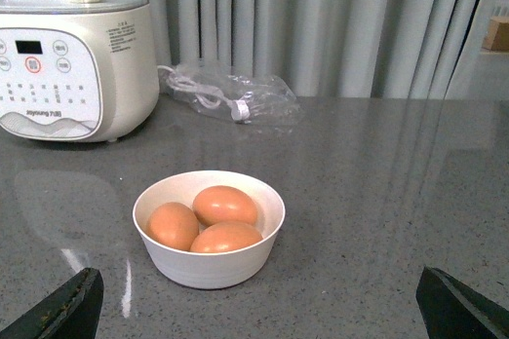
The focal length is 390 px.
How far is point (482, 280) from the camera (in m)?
0.298
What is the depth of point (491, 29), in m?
0.652
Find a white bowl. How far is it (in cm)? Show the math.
Position in the image: (188, 269)
Opposite edges: (138, 229), (278, 229)
Size in the image = 278 - 138 = 140 px
Physical size ≈ 10.6 cm
Distance = focal length × physical size / size in the image = 390 × 10.6 / 140 = 29.5 cm
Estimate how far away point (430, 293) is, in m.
0.095
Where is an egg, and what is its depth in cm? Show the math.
Position in the image: (174, 223)
Opposite edges: (152, 212), (195, 237)
Size in the image = √((195 - 152)² + (237 - 212)²) = 50 px
Physical size ≈ 4.0 cm
Distance = focal length × physical size / size in the image = 390 × 4.0 / 50 = 31.2 cm
